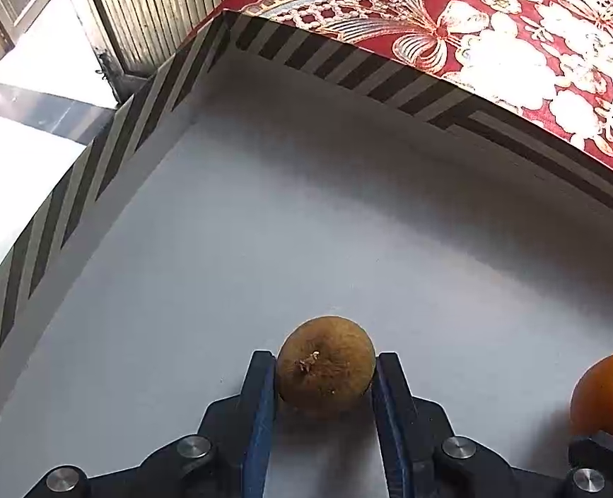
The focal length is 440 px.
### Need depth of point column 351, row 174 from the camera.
15.6 centimeters, roughly.

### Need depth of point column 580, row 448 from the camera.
9.3 centimeters, roughly.

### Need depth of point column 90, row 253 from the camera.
14.2 centimeters, roughly.

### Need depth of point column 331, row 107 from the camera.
15.9 centimeters, roughly.

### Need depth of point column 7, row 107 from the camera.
125.0 centimeters, roughly.

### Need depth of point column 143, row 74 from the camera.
107.2 centimeters, roughly.

